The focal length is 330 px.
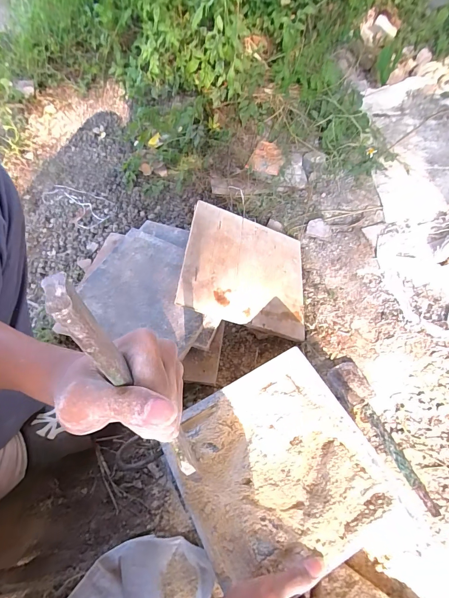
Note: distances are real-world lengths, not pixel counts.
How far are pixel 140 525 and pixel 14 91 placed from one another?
114.1cm

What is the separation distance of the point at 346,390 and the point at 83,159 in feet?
2.78

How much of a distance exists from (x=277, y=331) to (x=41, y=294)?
512mm

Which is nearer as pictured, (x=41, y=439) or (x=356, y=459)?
(x=356, y=459)

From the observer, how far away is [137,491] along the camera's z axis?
51.3 cm

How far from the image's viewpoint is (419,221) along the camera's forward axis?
2.490 ft

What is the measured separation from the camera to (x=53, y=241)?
2.520ft

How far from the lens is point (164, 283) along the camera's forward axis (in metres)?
0.62

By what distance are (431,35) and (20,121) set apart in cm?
133.9

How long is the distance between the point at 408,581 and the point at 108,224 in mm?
835

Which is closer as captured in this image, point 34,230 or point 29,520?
point 29,520

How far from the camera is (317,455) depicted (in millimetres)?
412

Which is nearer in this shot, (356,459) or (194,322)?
(356,459)

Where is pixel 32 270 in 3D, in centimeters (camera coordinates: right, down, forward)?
(-42.9, -6.3, 72.9)

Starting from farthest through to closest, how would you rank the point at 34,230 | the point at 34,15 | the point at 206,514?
the point at 34,15
the point at 34,230
the point at 206,514

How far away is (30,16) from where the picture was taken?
1.00 meters

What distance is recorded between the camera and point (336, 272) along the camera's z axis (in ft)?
2.32

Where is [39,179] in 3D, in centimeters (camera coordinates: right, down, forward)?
(-47.5, -30.7, 84.1)

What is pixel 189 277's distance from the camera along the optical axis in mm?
572

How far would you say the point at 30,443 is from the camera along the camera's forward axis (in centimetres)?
48.5

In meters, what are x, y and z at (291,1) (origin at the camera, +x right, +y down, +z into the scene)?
(0.188, -0.842, 0.924)

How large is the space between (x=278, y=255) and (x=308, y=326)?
0.527ft

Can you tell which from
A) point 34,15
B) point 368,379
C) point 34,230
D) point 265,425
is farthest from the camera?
point 34,15
